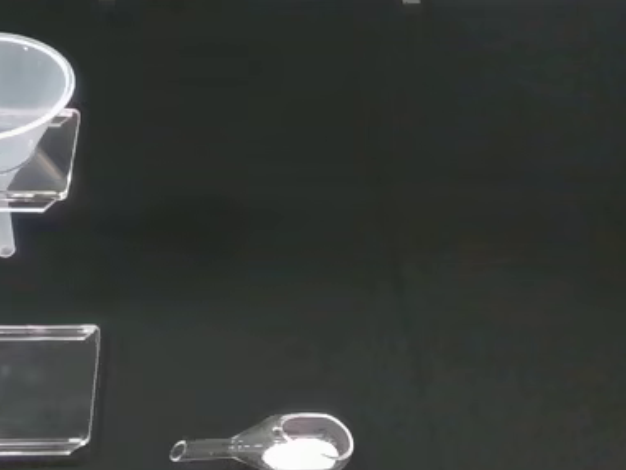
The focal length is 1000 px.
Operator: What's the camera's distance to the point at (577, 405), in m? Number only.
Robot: 0.652
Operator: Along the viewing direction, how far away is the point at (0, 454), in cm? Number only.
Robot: 58.6
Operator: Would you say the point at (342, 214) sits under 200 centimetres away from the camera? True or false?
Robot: True.
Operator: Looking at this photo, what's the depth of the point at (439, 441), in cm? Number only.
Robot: 62.1
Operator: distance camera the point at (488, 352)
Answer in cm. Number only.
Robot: 68.0
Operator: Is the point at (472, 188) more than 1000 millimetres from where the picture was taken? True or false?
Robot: False.
